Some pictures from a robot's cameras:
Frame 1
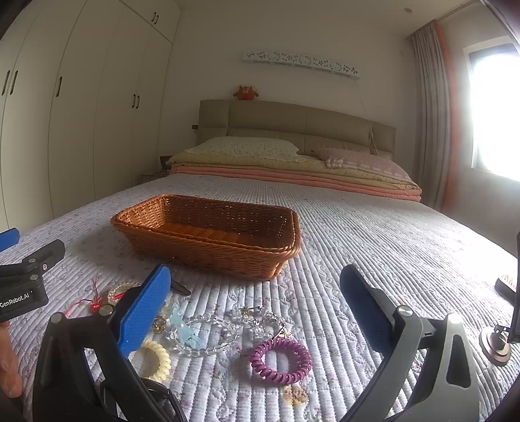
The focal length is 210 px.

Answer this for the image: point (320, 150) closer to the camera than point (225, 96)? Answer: yes
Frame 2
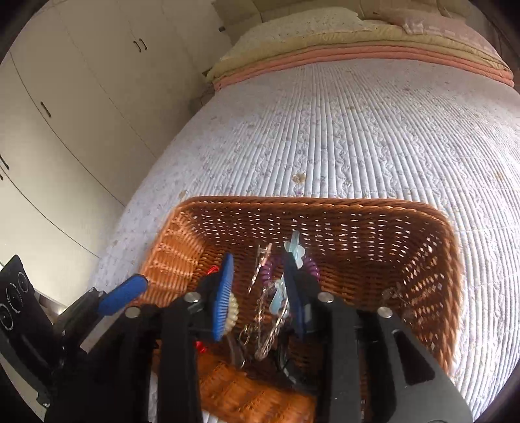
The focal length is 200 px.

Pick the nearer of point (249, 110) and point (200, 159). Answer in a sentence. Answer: Looking at point (249, 110) and point (200, 159), what sits nearer the lens is point (200, 159).
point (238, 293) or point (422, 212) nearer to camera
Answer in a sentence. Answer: In the depth comparison of point (238, 293) and point (422, 212), the closer one is point (422, 212).
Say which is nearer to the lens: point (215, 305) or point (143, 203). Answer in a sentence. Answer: In this photo, of point (215, 305) and point (143, 203), the one closer to the camera is point (215, 305).
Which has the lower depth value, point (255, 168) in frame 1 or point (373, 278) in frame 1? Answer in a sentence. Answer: When point (255, 168) in frame 1 and point (373, 278) in frame 1 are compared by distance to the camera, the closer is point (373, 278) in frame 1.
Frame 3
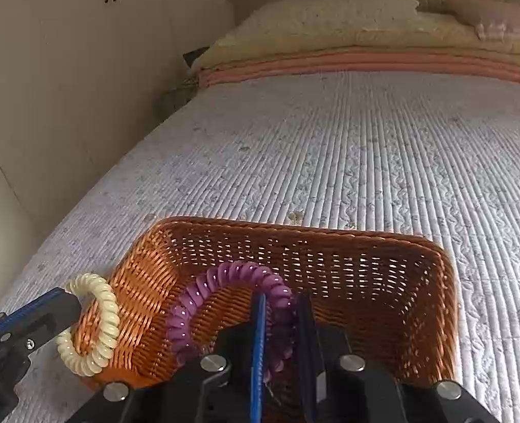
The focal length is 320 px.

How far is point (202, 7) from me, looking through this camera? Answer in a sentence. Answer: Along the camera's viewing axis, point (202, 7) is 1.576 metres out.
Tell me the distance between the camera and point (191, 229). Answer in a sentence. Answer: In camera coordinates, point (191, 229) has a depth of 0.318 metres.
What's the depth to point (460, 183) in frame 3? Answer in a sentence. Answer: Looking through the camera, point (460, 183) in frame 3 is about 0.371 metres away.
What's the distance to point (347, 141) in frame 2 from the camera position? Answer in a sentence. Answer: By my estimate, point (347, 141) in frame 2 is 0.287 metres from the camera.
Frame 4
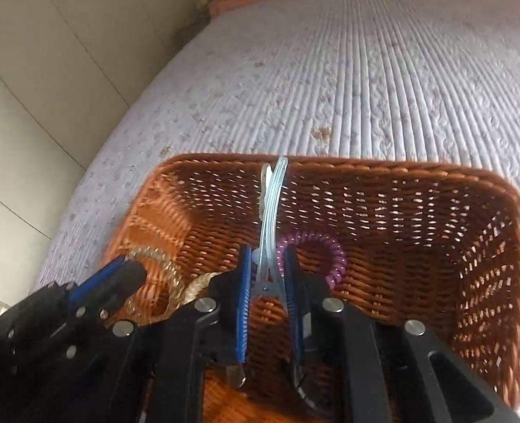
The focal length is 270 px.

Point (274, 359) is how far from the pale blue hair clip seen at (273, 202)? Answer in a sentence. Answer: Measured in 3D, the distance from the pale blue hair clip seen at (273, 202) to point (274, 359) is 0.107 metres.
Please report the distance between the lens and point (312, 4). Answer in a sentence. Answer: The estimated depth of point (312, 4) from the camera is 0.533 metres.
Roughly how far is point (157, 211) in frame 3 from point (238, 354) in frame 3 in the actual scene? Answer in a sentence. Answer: The 3D distance between point (157, 211) in frame 3 and point (238, 354) in frame 3 comes to 0.413 metres.
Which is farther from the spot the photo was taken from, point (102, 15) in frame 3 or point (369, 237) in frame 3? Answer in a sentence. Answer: Comparing point (369, 237) in frame 3 and point (102, 15) in frame 3, the more distant object is point (102, 15) in frame 3.
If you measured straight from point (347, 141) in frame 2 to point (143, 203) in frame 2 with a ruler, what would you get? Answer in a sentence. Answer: The direct distance between point (347, 141) in frame 2 and point (143, 203) in frame 2 works out to 0.447 metres.
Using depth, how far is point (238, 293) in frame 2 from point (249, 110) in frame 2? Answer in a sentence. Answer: The distance of point (238, 293) in frame 2 from point (249, 110) in frame 2 is about 0.475 metres.
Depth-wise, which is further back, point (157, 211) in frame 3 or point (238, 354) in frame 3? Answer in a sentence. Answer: Of point (157, 211) in frame 3 and point (238, 354) in frame 3, the one with the larger depth is point (157, 211) in frame 3.
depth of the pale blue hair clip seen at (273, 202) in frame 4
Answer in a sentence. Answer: In camera coordinates, the pale blue hair clip seen at (273, 202) in frame 4 has a depth of 0.126 metres.
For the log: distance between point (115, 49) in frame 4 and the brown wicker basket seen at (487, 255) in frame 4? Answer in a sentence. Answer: As the crow flies, point (115, 49) in frame 4 to the brown wicker basket seen at (487, 255) in frame 4 is 1.510 metres.
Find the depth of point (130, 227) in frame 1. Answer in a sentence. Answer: By my estimate, point (130, 227) in frame 1 is 0.248 metres from the camera.
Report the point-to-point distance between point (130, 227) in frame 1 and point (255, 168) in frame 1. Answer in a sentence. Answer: The Euclidean distance from point (130, 227) in frame 1 to point (255, 168) in frame 1 measures 1.012 metres.
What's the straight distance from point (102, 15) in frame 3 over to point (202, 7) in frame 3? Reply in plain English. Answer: Straight-line distance, point (102, 15) in frame 3 to point (202, 7) in frame 3: 0.619 metres.
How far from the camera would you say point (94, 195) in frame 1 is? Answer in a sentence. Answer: Point (94, 195) in frame 1 sits 1.127 metres from the camera.
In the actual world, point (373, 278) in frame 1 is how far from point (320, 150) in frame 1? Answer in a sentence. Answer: Measured in 3D, the distance from point (373, 278) in frame 1 to point (320, 150) in frame 1 is 1.241 metres.
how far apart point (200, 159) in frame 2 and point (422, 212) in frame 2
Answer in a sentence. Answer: The estimated distance from point (422, 212) in frame 2 to point (200, 159) in frame 2 is 0.421 metres.
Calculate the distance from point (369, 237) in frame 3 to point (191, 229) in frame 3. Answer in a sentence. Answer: The straight-line distance between point (369, 237) in frame 3 and point (191, 229) in frame 3 is 0.175 metres.
